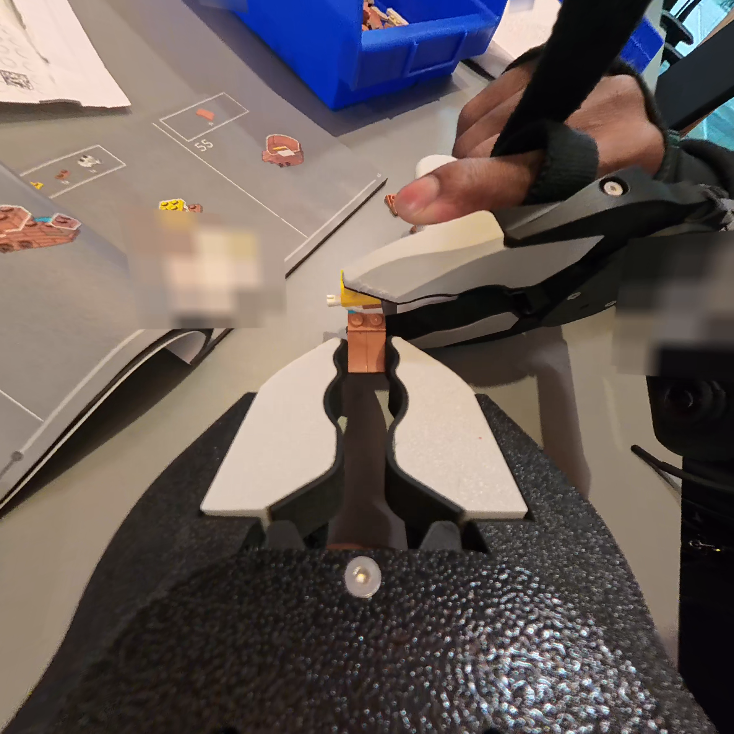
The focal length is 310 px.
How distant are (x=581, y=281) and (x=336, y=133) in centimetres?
21.3

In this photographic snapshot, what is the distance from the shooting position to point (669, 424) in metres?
0.134

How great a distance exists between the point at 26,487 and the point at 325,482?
0.412 ft

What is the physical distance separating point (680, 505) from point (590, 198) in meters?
0.231

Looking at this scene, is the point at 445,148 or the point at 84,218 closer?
the point at 84,218

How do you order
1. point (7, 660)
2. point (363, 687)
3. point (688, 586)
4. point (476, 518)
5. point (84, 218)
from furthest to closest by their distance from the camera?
point (688, 586) > point (84, 218) > point (7, 660) > point (476, 518) > point (363, 687)

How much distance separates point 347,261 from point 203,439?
15.0 centimetres

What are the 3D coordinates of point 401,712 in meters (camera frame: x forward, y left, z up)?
(0.037, -0.004, -0.041)

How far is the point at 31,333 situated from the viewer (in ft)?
0.337

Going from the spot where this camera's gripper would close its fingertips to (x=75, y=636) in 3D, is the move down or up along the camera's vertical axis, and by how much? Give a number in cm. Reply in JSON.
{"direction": "down", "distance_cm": 5.1}

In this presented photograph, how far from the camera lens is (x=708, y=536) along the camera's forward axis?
19.7cm

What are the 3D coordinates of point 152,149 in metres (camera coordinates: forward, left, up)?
(0.180, 0.125, 0.127)

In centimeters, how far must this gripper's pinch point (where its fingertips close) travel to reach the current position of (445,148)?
24.0

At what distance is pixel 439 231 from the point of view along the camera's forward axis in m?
0.106

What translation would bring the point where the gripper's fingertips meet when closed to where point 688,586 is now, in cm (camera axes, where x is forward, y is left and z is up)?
(4.8, -20.0, -14.7)

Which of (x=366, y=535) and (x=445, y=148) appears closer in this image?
(x=366, y=535)

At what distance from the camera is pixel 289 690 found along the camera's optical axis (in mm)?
38

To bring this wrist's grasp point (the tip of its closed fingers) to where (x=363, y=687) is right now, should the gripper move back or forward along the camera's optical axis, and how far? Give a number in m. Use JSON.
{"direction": "back", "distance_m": 0.104}

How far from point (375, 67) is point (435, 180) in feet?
0.605

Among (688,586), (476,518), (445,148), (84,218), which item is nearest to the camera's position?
(476,518)

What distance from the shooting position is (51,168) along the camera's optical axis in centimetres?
15.6

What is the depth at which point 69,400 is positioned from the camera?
0.340 feet

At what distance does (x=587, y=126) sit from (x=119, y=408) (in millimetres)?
222

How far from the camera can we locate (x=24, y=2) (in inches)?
7.06

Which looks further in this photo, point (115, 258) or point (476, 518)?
point (115, 258)

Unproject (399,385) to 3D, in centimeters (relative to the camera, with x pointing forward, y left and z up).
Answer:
(9.7, -1.0, -0.6)

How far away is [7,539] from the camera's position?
10.7 centimetres
